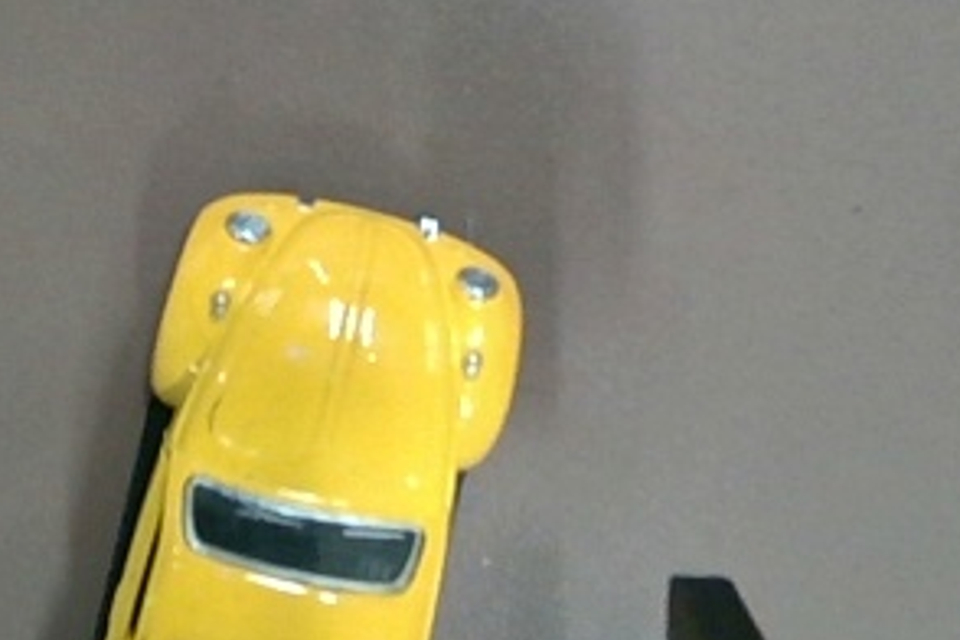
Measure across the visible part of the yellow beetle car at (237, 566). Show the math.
Real size ≈ 3.9 cm
Endpoints: (124, 539), (432, 614)
Size in pixels = √((432 - 124)² + (614 - 539)²) = 317 px
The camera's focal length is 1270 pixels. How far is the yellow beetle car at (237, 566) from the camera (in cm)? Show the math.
Distance from the camera = focal length · real size / size in pixels = 1270 · 3.9 / 317 = 15.6 cm
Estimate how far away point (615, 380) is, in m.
0.19
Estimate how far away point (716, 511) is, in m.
0.19
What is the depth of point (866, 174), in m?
0.19
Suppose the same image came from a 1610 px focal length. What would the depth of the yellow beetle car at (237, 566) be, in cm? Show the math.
Distance from the camera = focal length · real size / size in pixels = 1610 · 3.9 / 317 = 19.8 cm
